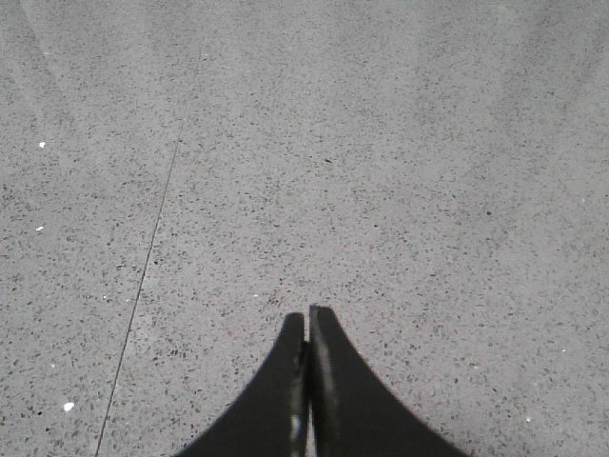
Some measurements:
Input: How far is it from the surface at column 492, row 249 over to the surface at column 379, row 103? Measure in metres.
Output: Straight line: 0.177 meters.
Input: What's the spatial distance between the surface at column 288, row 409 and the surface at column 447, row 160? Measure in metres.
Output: It's about 0.338 meters.
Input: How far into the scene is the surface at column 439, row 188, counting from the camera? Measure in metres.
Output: The camera is 0.359 meters from the surface at column 439, row 188.
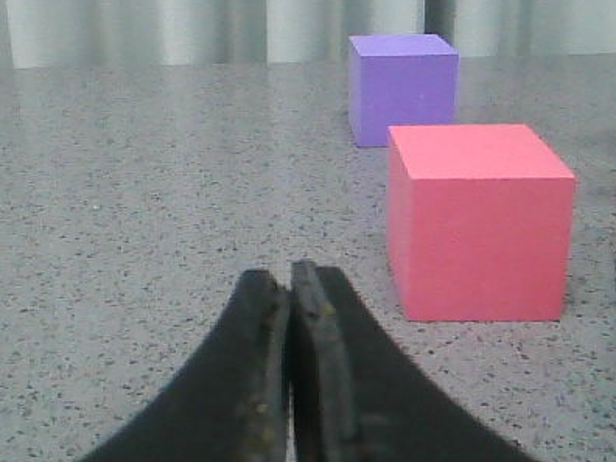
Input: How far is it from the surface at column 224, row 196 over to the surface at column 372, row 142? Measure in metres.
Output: Straight line: 0.115 meters.
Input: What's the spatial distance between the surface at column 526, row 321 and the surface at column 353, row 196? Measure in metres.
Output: It's about 0.133 meters.
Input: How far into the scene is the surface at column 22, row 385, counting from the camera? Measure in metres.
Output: The camera is 0.268 meters from the surface at column 22, row 385.
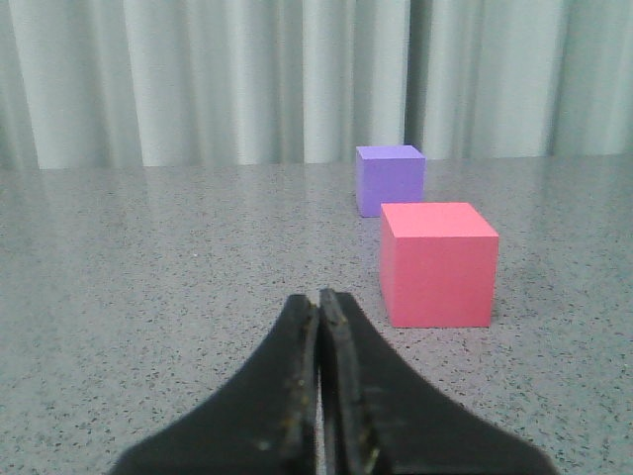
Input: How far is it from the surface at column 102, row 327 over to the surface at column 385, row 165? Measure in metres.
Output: Straight line: 0.281 meters.
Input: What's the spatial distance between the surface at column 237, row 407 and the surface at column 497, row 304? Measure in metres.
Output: It's about 0.286 meters.
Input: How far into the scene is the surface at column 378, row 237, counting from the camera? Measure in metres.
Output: The camera is 0.432 meters from the surface at column 378, row 237.
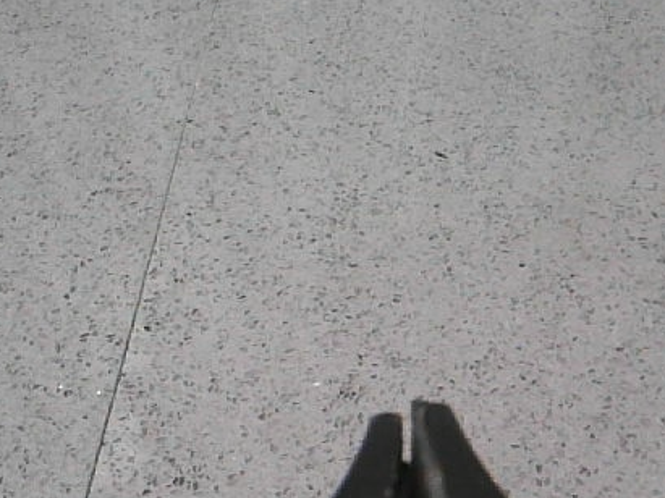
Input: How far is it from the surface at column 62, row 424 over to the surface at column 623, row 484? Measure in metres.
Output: Straight line: 0.196 meters.
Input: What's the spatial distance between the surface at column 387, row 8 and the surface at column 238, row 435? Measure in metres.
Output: It's about 0.274 meters.
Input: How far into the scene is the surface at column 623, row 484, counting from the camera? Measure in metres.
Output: The camera is 0.263 meters from the surface at column 623, row 484.
